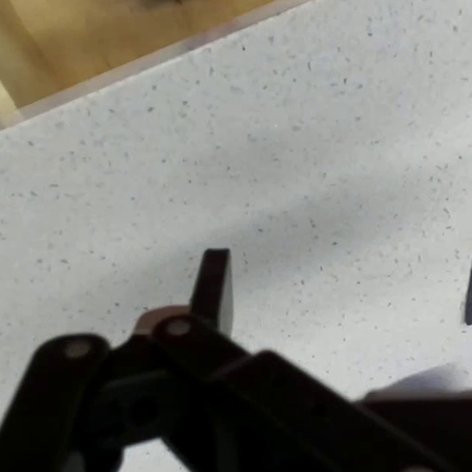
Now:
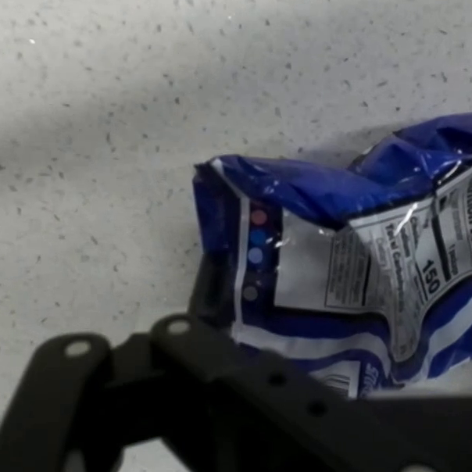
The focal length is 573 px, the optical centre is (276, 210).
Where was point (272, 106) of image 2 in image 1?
hidden
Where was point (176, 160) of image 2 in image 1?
hidden
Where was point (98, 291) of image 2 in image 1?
out of view
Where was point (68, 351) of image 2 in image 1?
on the gripper
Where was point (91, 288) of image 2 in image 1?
out of view
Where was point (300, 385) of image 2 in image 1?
on the gripper
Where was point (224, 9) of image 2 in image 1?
hidden
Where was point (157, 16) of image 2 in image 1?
hidden
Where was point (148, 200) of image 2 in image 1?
hidden
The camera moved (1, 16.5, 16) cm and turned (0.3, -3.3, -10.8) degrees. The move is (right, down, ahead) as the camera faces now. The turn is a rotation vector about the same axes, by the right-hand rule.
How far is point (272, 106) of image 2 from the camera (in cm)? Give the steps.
In image 1: hidden, so can't triangulate
Depth by eye: about 20.5 cm
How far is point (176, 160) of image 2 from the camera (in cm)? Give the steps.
In image 1: hidden, so can't triangulate
Depth by eye: about 21.4 cm
